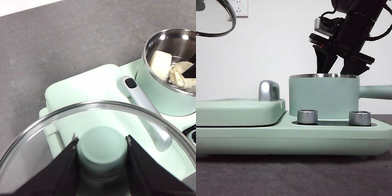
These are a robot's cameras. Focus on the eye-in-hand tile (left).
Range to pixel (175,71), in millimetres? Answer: roughly 357 millimetres
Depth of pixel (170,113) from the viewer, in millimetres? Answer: roughly 359 millimetres
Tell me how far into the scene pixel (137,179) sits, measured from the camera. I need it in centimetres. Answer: roughly 8.8 centimetres
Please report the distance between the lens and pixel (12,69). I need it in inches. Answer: roughly 19.2 inches
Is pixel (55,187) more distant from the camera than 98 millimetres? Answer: nope
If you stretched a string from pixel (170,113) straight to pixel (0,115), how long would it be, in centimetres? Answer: roughly 36.4 centimetres
